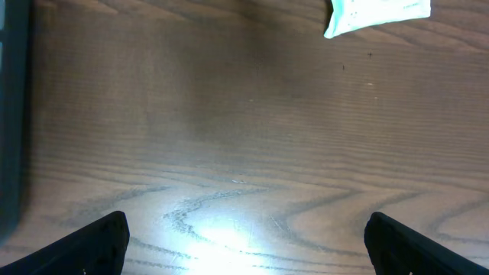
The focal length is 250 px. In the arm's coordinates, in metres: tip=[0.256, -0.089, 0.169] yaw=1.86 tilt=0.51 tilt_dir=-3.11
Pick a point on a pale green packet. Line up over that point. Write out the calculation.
Pale green packet: pixel (357, 14)
Spot straight below the gripper: (221, 174)
Offset right in the image ≈ 0.155 m
Offset up in the image ≈ 0.188 m
Image right, in the arm's axes = (cos(yaw), sin(yaw)) = (cos(1.86), sin(1.86)) = (-0.285, 0.958)
Image up, in the arm's axes = (-sin(yaw), cos(yaw)) = (-0.958, -0.285)
Move = offset right × image right + offset up × image up = 0.155 × (-0.285, 0.958) + 0.188 × (-0.958, -0.285) = (-0.224, 0.095) m
Goal = tip + move = (0.256, -0.089) + (-0.224, 0.095) = (0.032, 0.006) m
Length of the move = √((-0.224)² + 0.095²) = 0.243 m
Lined up to begin with (within 0.02 m)? 0.243 ≥ 0.02, so no
